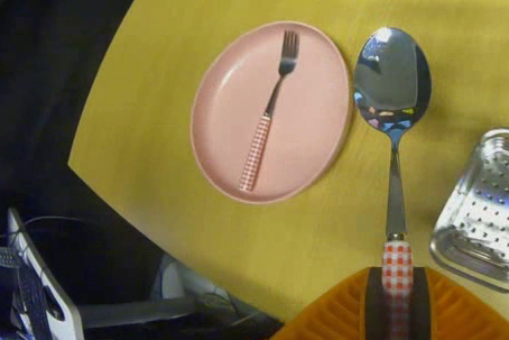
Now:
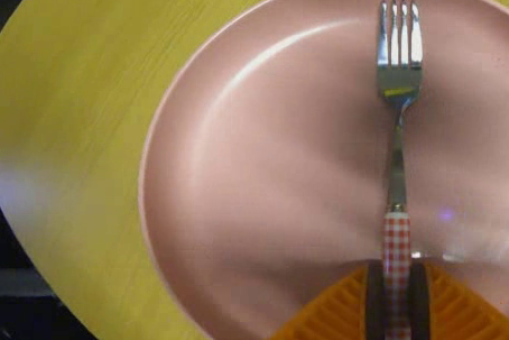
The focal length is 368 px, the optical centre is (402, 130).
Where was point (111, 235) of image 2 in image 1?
[177, 182]
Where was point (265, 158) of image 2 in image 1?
[229, 124]
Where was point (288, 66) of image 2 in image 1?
[230, 86]
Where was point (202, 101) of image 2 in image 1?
[202, 109]
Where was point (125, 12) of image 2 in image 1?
[159, 82]
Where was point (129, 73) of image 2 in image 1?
[171, 109]
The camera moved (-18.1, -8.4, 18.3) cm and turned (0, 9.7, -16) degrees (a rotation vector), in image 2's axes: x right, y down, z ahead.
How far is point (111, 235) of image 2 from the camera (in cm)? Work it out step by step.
Match in image 1: (177, 182)
Lens distortion: too large to triangulate
Estimated depth ≈ 15.6 cm
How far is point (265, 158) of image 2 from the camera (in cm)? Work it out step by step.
Match in image 1: (229, 124)
Lens distortion: too large to triangulate
Estimated depth ≈ 16.0 cm
